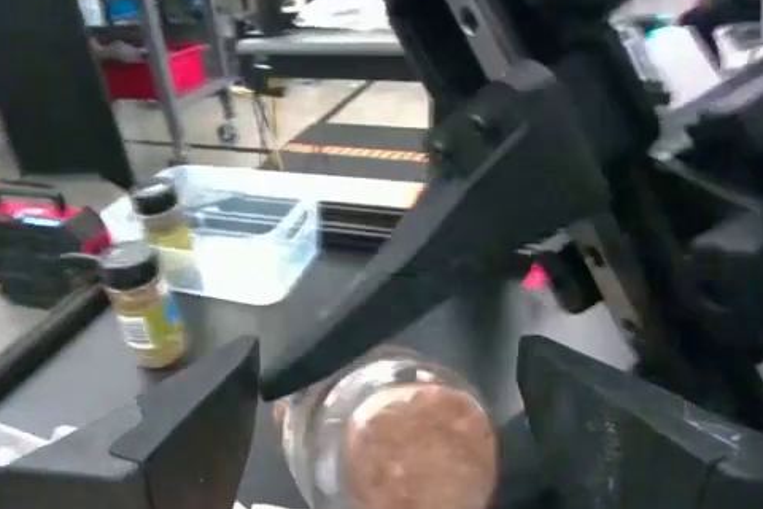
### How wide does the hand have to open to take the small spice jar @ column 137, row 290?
4.3 centimetres.

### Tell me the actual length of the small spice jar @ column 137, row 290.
10.9 centimetres.

